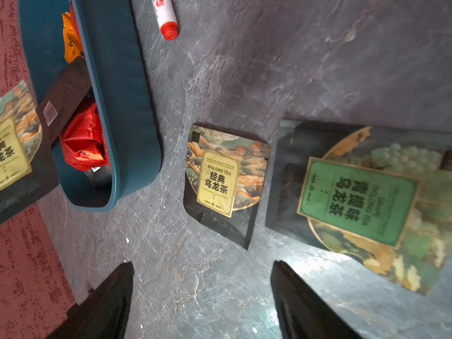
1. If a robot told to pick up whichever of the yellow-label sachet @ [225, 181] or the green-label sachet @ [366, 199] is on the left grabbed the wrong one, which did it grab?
the green-label sachet
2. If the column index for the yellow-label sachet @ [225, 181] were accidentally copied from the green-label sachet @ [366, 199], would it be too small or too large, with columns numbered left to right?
too large
